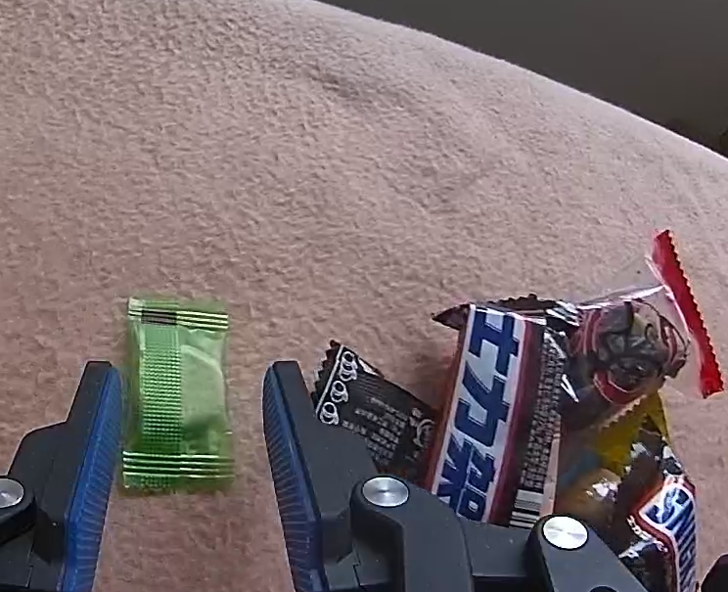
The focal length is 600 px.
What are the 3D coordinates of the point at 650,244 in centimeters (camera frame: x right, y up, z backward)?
(12.6, 1.8, -23.9)

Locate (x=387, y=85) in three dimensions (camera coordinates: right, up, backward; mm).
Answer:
(11, 76, -213)

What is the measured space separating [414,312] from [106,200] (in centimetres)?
9.1

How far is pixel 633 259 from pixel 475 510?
0.464 feet

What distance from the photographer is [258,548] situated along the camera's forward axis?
4.90 inches

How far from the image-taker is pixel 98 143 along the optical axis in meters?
0.154

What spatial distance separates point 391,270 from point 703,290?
164 millimetres

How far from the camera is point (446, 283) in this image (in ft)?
0.594

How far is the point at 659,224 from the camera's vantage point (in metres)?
0.249

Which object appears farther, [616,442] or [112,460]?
[616,442]

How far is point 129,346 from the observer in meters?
0.132

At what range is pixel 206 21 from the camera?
0.634 ft

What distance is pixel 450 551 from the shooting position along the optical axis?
0.074 m

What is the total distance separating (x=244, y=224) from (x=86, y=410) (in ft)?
0.259

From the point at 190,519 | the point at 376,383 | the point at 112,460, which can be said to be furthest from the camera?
the point at 376,383

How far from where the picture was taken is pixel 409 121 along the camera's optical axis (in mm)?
208

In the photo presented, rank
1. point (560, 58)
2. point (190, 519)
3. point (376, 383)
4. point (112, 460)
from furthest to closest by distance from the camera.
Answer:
point (560, 58) → point (376, 383) → point (190, 519) → point (112, 460)

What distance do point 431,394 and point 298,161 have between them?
0.260 feet

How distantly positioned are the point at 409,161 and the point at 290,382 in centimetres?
11.0

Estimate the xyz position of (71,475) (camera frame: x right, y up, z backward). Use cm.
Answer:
(-4.1, -2.8, -7.8)

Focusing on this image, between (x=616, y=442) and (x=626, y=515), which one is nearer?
(x=626, y=515)

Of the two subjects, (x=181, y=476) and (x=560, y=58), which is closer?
(x=181, y=476)

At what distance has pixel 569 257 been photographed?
21.1 cm
